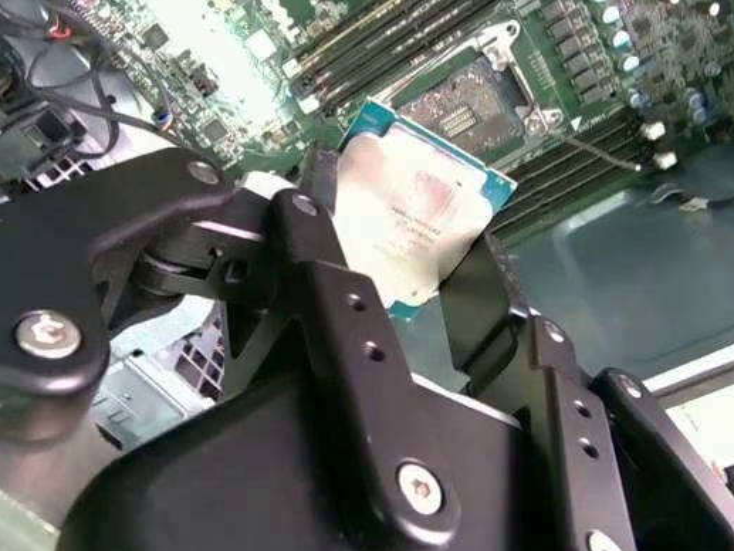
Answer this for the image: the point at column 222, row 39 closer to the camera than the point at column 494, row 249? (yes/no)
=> No.
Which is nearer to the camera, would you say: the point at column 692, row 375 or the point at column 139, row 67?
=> The point at column 692, row 375.
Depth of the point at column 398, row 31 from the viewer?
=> 11.5 inches.
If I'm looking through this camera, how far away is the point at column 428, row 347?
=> 13.5 inches.
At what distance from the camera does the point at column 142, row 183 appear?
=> 3.8 inches.
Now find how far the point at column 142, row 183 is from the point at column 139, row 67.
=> 10.0 inches.
